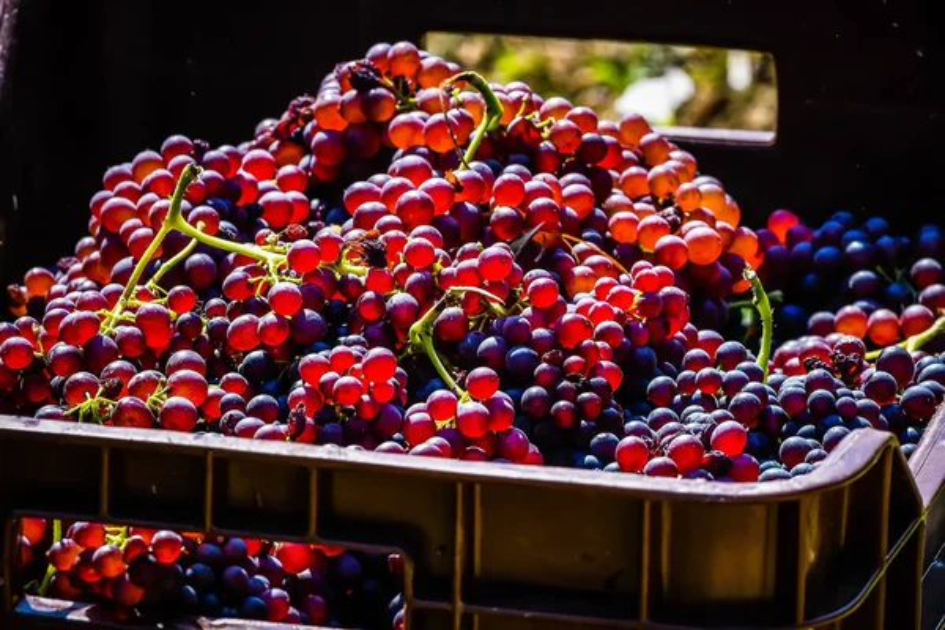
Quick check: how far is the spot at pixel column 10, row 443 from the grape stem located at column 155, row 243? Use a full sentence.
The distance from the spot at pixel column 10, row 443 to the grape stem located at column 155, row 243 is 0.110 m.
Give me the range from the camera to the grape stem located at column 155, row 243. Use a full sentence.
Looking through the camera, the grape stem located at column 155, row 243 is about 0.654 m away.
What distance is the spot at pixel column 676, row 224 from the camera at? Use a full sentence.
The scene depth at the spot at pixel column 676, row 224 is 0.720 m.
